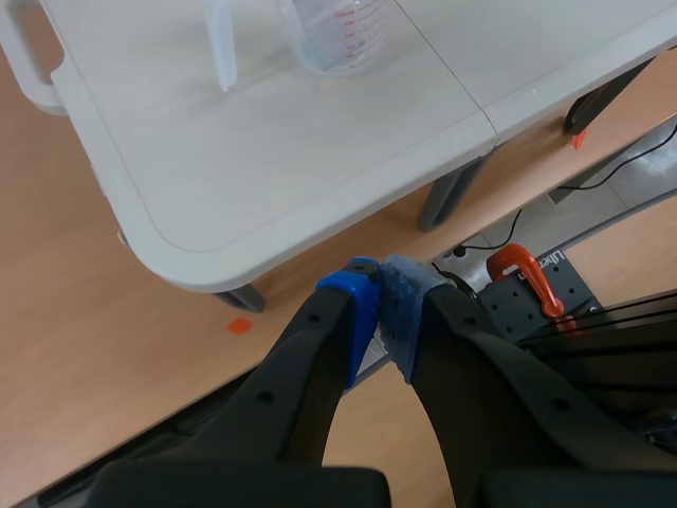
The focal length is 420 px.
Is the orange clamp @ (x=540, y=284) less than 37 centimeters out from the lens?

No

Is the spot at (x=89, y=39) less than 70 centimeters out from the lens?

Yes

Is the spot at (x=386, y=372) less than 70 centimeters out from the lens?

Yes

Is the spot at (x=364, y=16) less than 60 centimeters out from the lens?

Yes

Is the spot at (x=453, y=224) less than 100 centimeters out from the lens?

Yes

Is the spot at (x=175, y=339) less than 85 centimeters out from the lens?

Yes

